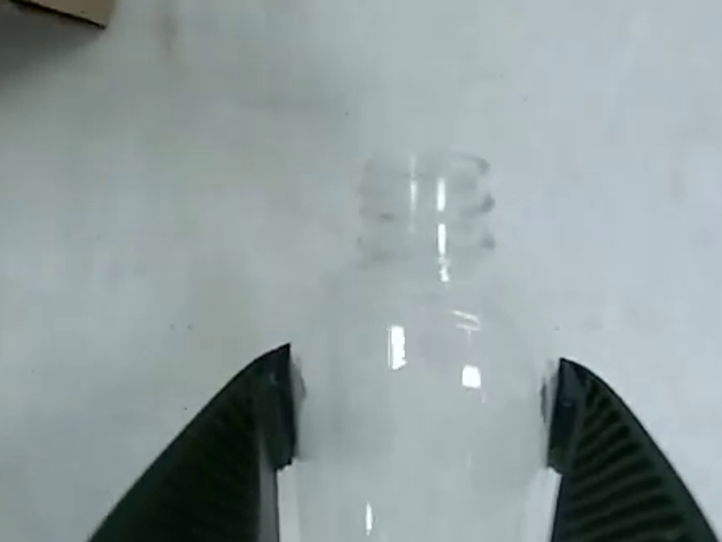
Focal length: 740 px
Judging by eye, the spot at pixel (299, 109) is 18.5 cm from the camera.
The camera is separated from the spot at pixel (394, 30) by 18.2 cm.
From the viewpoint of this photo, the spot at pixel (32, 301) is 19.4 cm away.
The spot at pixel (653, 250) appears at a camera distance of 18.9 cm.
Seen from the camera, the spot at pixel (114, 442) lies at a depth of 19.9 cm.
From where the picture was taken, the spot at pixel (57, 303) is about 19.4 cm away.
The camera's distance to the spot at pixel (377, 261) comes out to 18.7 cm.
